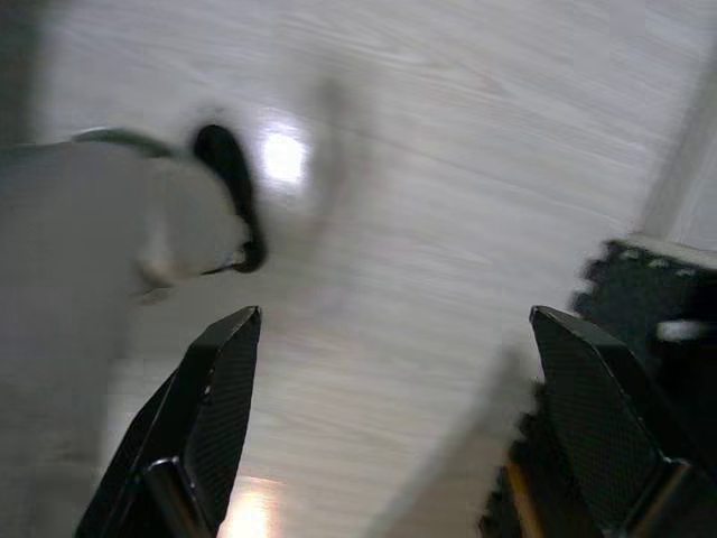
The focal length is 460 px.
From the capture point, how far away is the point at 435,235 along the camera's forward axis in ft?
2.053

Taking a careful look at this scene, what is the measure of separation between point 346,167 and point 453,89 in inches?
6.54

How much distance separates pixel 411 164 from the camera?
59.1 centimetres

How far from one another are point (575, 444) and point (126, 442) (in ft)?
0.272

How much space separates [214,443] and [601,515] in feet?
0.230

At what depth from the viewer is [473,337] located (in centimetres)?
68.2

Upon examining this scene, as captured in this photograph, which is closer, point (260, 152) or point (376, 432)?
point (260, 152)

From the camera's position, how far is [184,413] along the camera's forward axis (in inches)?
2.84

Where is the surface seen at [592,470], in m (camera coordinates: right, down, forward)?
(0.044, 0.038, 0.085)

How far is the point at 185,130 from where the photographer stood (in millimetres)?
551

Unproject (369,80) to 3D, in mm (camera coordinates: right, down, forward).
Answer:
(13, -226, 552)

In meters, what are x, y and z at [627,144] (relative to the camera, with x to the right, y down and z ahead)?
(0.369, -0.167, 0.620)

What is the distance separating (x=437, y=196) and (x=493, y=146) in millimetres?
99

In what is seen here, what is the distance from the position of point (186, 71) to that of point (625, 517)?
0.581m

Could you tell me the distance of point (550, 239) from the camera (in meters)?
0.651

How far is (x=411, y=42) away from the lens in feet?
1.793

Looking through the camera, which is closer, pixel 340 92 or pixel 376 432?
pixel 340 92

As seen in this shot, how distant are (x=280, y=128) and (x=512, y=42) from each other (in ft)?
1.018

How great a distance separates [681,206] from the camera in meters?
0.641

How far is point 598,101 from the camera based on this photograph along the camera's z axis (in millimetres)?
601
